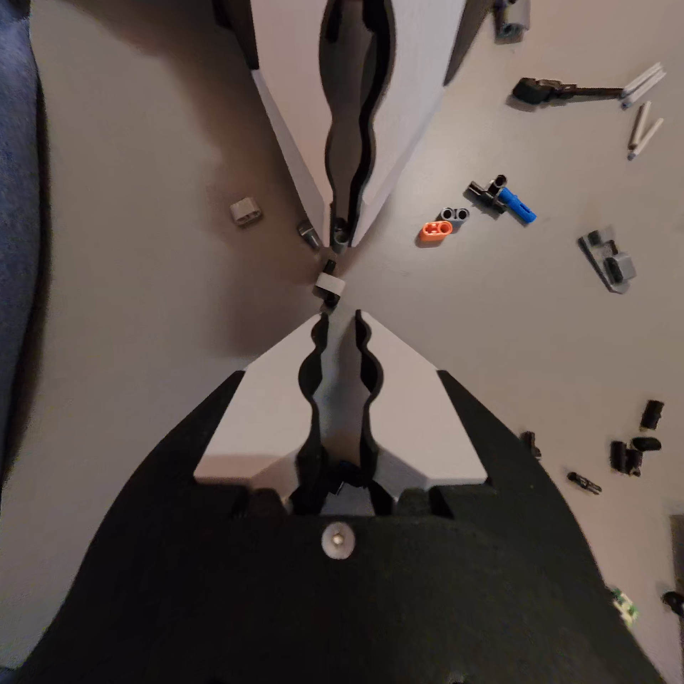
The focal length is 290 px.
<question>Depth of the black pin at x=330, y=267 from the viewer? Roughly is fine. Tell me briefly.</question>
<answer>About 153 mm.</answer>
<question>How far back from the lens is the point at x=293, y=218? Roughly is fine. Tell me briefly.</question>
<answer>Looks like 157 mm.</answer>
<question>depth from camera for the point at x=3, y=608
Roughly is fine. Answer in a sentence.</question>
<answer>It's roughly 156 mm from the lens.</answer>
<question>Find the distance between the black pin at x=330, y=267 and the point at x=221, y=190. Roughly is fine. Tell me briefly.</question>
<answer>Around 73 mm.</answer>
<question>which of the point at x=321, y=335 and the point at x=667, y=372 does the camera see from farther away
Answer in a sentence.</question>
<answer>The point at x=667, y=372, it's more distant.</answer>
<question>Find the distance between the point at x=667, y=372 and the point at x=210, y=267. Roughly is fine. Tell me briefly.</question>
<answer>Around 260 mm, point to point.</answer>
